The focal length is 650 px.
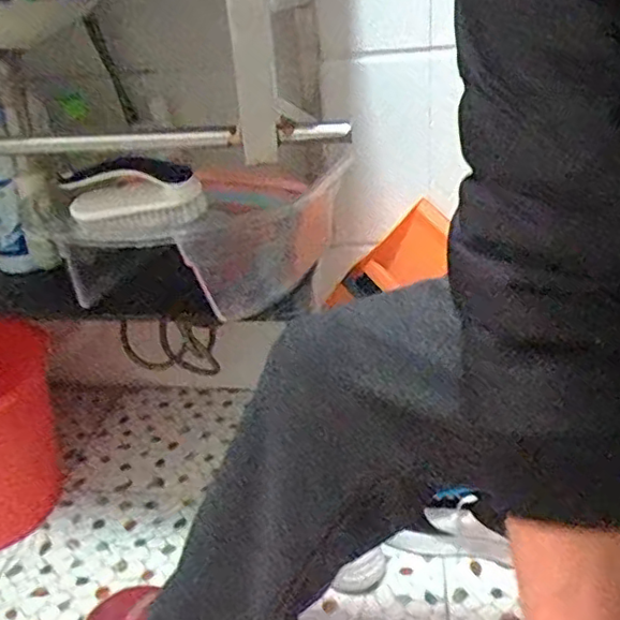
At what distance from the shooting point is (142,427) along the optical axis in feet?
3.778

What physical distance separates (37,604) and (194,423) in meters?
0.396

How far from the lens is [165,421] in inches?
45.91

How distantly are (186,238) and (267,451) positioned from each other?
22.6 centimetres

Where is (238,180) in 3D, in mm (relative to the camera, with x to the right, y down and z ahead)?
(-81, -146, 732)

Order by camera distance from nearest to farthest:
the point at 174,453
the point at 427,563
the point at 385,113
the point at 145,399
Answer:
the point at 427,563 → the point at 385,113 → the point at 174,453 → the point at 145,399

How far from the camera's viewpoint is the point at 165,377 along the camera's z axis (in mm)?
1229

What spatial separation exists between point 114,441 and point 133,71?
24.04 inches

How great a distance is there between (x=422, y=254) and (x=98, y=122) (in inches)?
22.27

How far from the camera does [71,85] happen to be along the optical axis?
3.062 feet

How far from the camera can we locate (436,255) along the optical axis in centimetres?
109.0

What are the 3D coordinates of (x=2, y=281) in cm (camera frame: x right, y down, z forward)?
(-42.7, -4.0, 90.0)

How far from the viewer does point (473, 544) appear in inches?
33.19

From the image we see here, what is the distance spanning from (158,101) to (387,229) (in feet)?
1.383

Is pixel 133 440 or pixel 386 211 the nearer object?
pixel 386 211

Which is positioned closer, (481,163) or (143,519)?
(481,163)

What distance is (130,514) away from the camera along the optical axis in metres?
0.964

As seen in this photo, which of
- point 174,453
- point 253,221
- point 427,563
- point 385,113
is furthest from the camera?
point 174,453

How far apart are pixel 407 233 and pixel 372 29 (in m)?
0.312

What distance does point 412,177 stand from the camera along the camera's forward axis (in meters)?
1.015

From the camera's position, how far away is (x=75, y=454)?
1108 mm

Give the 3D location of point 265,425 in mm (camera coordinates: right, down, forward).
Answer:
(-35, 91, 509)
